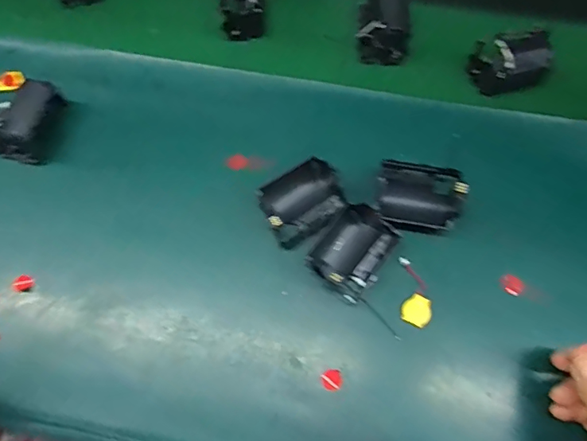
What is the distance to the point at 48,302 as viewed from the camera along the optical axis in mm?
410

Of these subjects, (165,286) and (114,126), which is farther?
(114,126)

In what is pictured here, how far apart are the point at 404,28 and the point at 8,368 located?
0.473 meters

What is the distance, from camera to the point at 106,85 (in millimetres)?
472

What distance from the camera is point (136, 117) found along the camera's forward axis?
0.469 m

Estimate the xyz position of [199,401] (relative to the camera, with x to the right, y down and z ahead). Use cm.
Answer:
(-7.4, 14.2, 37.5)

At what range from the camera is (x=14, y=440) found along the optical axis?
3.085 ft

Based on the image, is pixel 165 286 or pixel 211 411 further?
pixel 165 286

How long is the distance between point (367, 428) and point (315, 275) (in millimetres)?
126

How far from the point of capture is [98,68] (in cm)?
47.3

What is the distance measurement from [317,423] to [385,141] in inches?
10.12

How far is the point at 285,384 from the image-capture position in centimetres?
37.7

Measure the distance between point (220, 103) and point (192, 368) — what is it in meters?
0.247

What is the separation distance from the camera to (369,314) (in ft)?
1.280

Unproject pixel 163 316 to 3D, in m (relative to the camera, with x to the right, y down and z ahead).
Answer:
(-0.111, 0.082, 0.408)

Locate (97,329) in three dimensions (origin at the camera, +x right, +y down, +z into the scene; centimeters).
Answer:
(-16.5, 9.2, 40.2)

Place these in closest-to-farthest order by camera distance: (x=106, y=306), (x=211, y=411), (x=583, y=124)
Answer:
(x=211, y=411) → (x=106, y=306) → (x=583, y=124)

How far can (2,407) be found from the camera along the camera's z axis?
37.9 cm

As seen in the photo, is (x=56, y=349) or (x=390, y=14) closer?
(x=56, y=349)

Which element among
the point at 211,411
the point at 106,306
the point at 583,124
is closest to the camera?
the point at 211,411

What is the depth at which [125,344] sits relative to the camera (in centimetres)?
39.7

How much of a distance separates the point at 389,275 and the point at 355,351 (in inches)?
2.71

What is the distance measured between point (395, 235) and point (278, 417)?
6.81 inches
